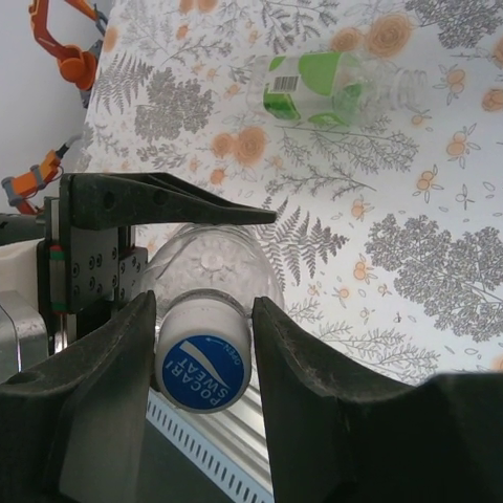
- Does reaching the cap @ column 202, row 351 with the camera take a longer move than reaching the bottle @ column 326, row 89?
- No.
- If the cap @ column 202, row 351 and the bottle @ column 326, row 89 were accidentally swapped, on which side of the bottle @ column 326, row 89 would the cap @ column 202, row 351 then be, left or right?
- Right.
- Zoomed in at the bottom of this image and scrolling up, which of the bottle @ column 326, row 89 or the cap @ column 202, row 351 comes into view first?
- The cap.
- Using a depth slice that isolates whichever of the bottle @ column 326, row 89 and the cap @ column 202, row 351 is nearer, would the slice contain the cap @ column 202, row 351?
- Yes.
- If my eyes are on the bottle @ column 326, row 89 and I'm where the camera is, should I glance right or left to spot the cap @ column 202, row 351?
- Left.
